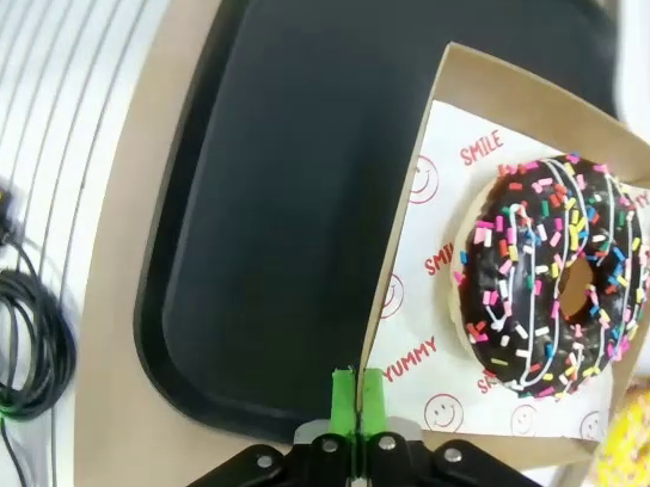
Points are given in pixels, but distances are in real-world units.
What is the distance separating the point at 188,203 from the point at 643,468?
0.38 meters

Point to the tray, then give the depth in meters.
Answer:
(282, 184), 0.238 meters

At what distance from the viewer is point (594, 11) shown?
0.24m

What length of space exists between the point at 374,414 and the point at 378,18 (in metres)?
0.22

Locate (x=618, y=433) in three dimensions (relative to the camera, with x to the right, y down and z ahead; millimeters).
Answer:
(206, 132, 232)

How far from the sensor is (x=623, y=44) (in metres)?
0.23

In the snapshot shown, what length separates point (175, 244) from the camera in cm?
23.4

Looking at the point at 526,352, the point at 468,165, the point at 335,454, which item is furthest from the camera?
the point at 468,165

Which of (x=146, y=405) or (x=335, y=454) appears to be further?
(x=146, y=405)

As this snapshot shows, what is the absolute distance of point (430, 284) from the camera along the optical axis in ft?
0.49

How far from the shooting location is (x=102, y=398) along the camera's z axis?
236 millimetres

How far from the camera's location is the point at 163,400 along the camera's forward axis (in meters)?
0.24

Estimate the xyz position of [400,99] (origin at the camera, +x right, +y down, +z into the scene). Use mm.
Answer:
(44, -84, 240)

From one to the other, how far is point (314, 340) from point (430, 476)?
159mm

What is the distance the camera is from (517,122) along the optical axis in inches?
5.83

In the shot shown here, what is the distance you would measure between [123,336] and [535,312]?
220 mm

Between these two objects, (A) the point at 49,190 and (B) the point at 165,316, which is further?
(A) the point at 49,190

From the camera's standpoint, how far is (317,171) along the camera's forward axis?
0.784 ft

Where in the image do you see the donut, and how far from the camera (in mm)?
[556, 273], 124 mm
